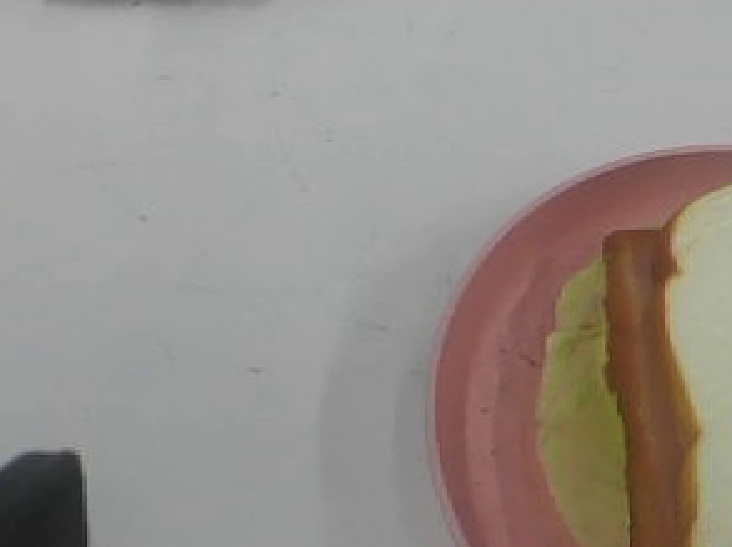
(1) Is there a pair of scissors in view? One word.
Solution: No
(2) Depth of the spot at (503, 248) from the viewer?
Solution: 0.401 m
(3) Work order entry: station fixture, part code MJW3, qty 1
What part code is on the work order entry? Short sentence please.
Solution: The part code is MJW3.
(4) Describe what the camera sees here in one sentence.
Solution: A pink plate holding a slice of bread, a brown bacon-like strip and a green lettuce-like leaf sits on a scuffed white surface, with dark objects partly visible at the left edge and top.
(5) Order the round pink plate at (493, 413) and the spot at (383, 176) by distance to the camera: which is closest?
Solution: the round pink plate at (493, 413)
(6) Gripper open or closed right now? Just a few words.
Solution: Can't tell from this view
